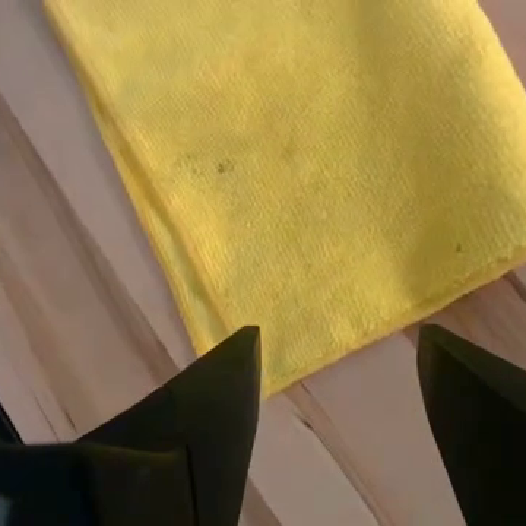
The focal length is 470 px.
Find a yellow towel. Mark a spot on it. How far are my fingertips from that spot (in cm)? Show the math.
Where the fingertips would meet: pixel (344, 346), depth: about 10.9 cm
Yellow towel: pixel (347, 180), depth: about 17.8 cm
Forward = object depth - fingertip depth = 17.8 - 10.9 = 6.9 cm
Right of the fingertips: about 0.8 cm
Down from the fingertips: about -5.0 cm
Distance = sqrt(forward^2 + right^2 + down^2) = sqrt(6.9^2 + 0.8^2 + (-5.0)^2) = 8.6 cm
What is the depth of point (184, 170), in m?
0.194
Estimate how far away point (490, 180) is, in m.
0.150
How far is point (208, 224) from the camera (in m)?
0.192
